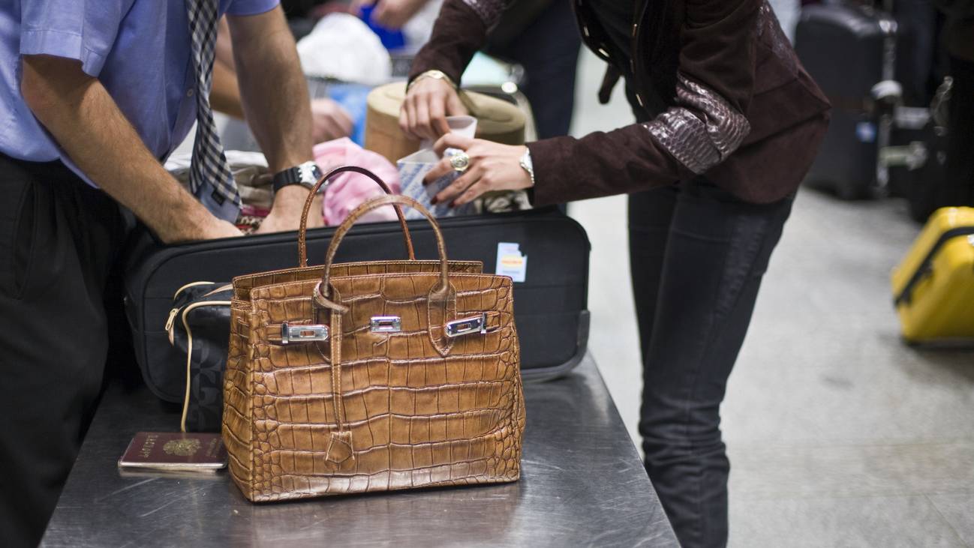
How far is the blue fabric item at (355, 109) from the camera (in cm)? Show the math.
Edge pixels: (357, 83), (358, 144)
Real size ~ 15.4 cm
Size in pixels = sqrt((358 - 357)**2 + (144 - 83)**2) = 61 px
Focal length ~ 930 px
Distance from the camera = focal length * real size / size in pixels = 930 * 15.4 / 61 = 234.8 cm
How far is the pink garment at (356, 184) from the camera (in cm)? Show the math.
Edge pixels: (338, 138), (338, 224)
Real size ~ 15.4 cm
Size in pixels = 224 - 138 = 86 px
Distance from the camera = focal length * real size / size in pixels = 930 * 15.4 / 86 = 166.5 cm
